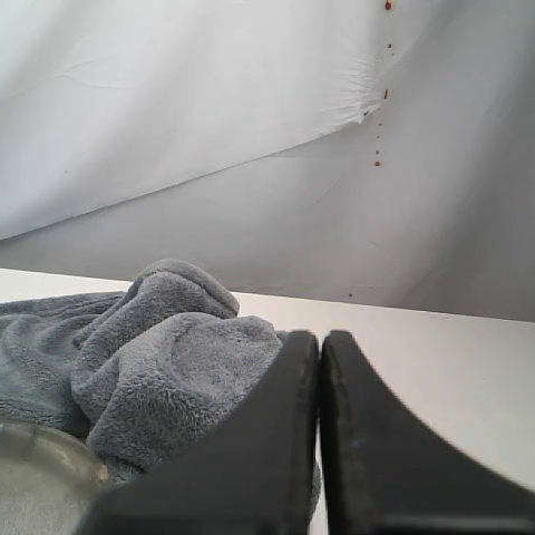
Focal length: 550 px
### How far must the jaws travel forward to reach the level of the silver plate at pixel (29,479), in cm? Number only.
20.4

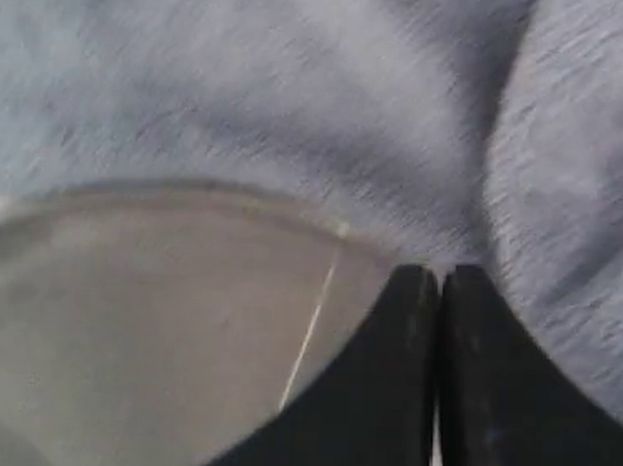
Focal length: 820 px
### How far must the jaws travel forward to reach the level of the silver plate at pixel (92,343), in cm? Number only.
9.4

